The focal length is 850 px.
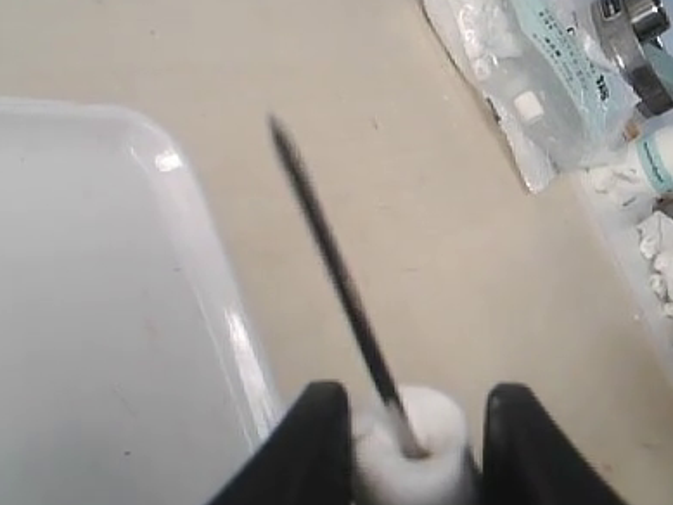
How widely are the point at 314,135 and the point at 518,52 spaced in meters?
0.345

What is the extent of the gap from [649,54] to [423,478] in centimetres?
117.2

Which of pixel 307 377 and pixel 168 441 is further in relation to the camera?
pixel 307 377

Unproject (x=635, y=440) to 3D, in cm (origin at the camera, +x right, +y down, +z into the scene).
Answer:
(24.6, 15.4, 69.2)

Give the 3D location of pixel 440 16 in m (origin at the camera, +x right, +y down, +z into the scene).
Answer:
(0.087, -0.199, 0.707)

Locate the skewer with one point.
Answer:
(336, 272)

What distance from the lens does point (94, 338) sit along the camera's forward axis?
31.7 cm

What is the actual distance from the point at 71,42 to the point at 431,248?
0.265m

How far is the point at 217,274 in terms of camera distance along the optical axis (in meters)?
0.373

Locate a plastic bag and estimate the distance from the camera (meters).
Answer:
(526, 47), 0.766 meters

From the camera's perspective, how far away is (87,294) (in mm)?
323

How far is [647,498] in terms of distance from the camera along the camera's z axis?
0.661m

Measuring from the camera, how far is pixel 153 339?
337mm

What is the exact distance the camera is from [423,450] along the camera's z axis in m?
0.117

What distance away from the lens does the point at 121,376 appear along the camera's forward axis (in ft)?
1.048

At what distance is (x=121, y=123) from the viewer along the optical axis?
363mm

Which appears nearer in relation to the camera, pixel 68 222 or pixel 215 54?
pixel 68 222

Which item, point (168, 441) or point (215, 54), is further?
point (215, 54)

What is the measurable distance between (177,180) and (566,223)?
1.616 ft
